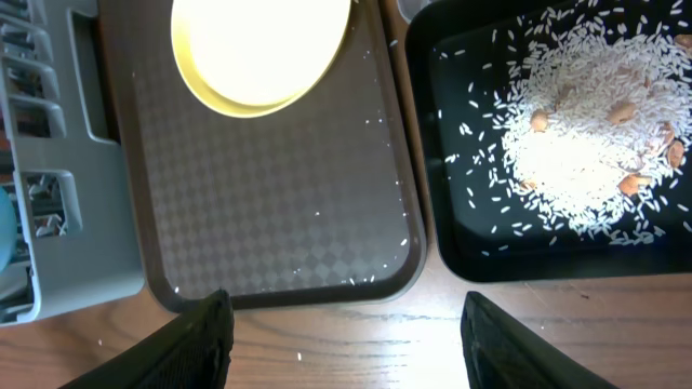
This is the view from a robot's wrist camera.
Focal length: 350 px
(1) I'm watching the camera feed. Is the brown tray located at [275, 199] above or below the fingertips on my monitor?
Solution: above
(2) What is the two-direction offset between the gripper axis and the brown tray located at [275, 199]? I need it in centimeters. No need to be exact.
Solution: left 6 cm / down 7 cm
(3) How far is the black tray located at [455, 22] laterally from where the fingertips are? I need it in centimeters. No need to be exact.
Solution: right 8 cm
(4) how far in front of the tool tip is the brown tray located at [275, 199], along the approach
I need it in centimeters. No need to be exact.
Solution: 22 cm
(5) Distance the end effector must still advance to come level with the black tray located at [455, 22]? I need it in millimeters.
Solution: 201 mm
